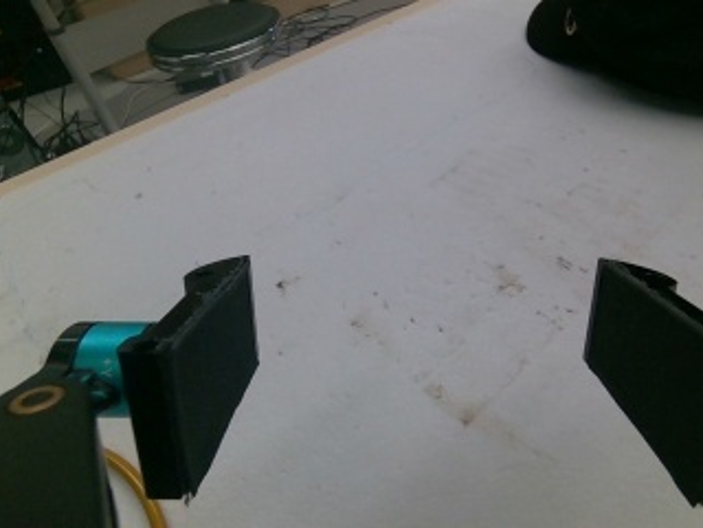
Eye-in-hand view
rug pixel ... No rug in this image
the spot at pixel (x=82, y=124)/the spot at pixel (x=106, y=339) farther from lens ... The spot at pixel (x=82, y=124)
further back: the spot at pixel (x=585, y=225) or the spot at pixel (x=607, y=454) ... The spot at pixel (x=585, y=225)
black fabric (x, y) ... (x=701, y=42)
